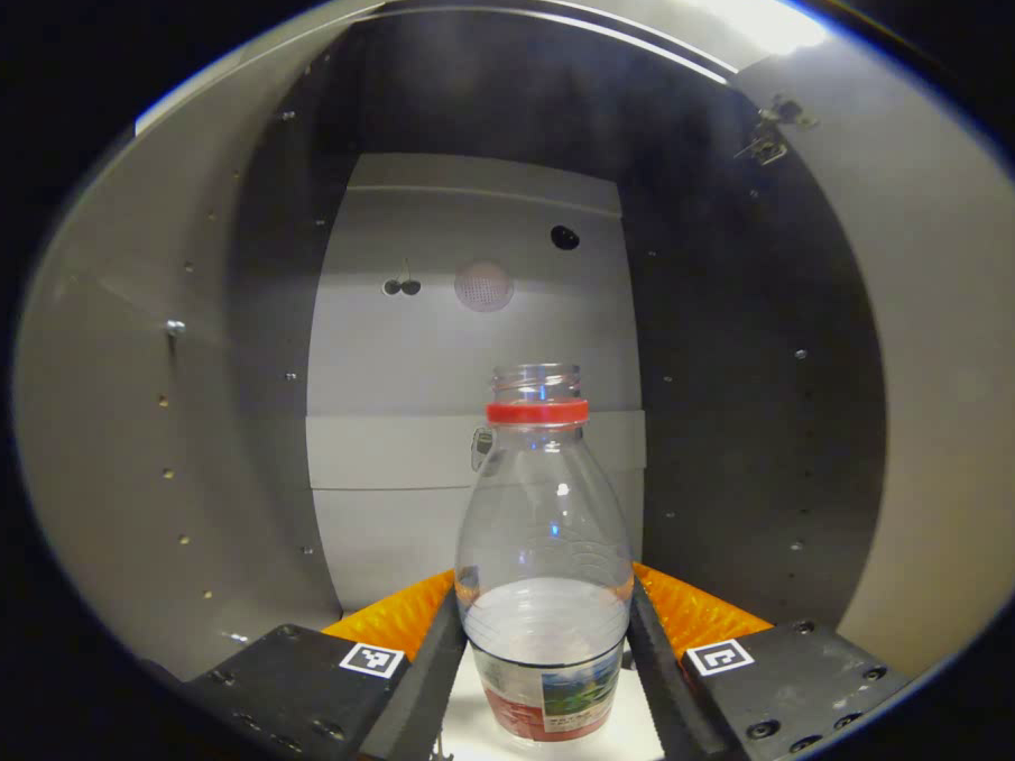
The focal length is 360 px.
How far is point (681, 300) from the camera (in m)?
0.328
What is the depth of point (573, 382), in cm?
10.7
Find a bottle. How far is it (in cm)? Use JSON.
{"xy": [545, 572], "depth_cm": 9.2}
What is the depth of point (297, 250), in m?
0.224
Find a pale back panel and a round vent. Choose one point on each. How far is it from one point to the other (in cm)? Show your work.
Pale back panel: pixel (467, 348), depth ≈ 34.0 cm
Round vent: pixel (485, 284), depth ≈ 35.2 cm
Gap across the image ≈ 8.0 cm
Depth gap = 35.2 - 34.0 = 1.2 cm
Straight-line distance = sqrt(gap across the image^2 + depth gap^2) = sqrt(8.0^2 + 1.2^2) = 8.1 cm
